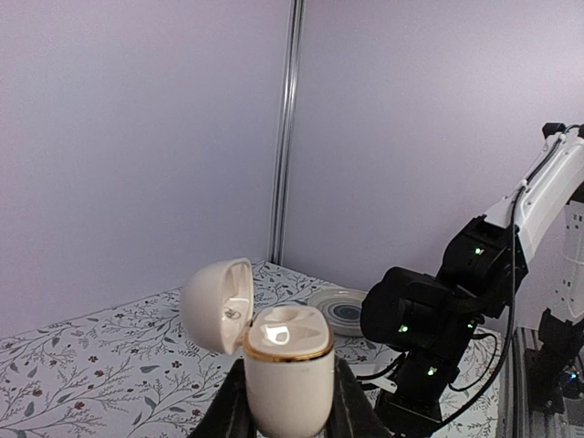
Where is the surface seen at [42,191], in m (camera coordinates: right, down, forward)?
(-0.422, -0.041, 0.416)

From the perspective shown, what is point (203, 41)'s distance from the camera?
0.619 metres

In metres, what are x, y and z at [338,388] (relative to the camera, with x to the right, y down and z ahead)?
(0.013, 0.046, 0.073)

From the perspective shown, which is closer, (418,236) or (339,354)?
(339,354)

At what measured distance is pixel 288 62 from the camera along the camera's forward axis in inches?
33.92

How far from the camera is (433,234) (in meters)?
0.701

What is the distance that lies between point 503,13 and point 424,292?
73.0 cm

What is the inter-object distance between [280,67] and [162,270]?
2.121 feet

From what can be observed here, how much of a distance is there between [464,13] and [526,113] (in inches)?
11.39

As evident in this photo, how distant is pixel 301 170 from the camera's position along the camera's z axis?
2.965 ft

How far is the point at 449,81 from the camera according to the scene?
0.630 m

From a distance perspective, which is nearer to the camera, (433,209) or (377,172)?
(433,209)

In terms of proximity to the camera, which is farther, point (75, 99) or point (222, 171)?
point (222, 171)

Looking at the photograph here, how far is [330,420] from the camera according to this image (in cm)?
6.9

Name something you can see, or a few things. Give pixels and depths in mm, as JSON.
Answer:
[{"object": "charging case", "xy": [287, 370], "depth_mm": 61}]

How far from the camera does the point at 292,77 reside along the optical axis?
0.871 m

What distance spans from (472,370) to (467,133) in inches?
19.99

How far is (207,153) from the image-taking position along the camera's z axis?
709 millimetres
